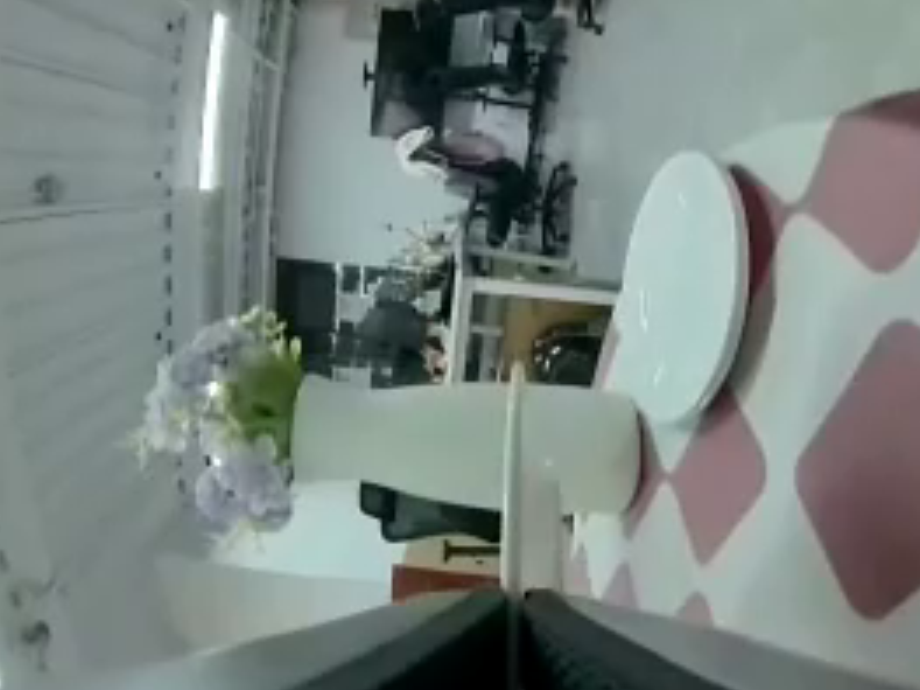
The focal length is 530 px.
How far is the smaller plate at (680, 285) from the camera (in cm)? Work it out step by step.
Actual size ≈ 15.2 cm
Edge pixels: (655, 433), (713, 159)
Apparent size = sqrt((713 - 655)^2 + (433 - 159)^2) = 280 px
Depth = focal length * actual size / apparent size = 530 * 15.2 / 280 = 28.8 cm
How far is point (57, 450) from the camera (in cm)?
234.1
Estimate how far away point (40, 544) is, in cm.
197.9
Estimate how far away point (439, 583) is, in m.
3.53
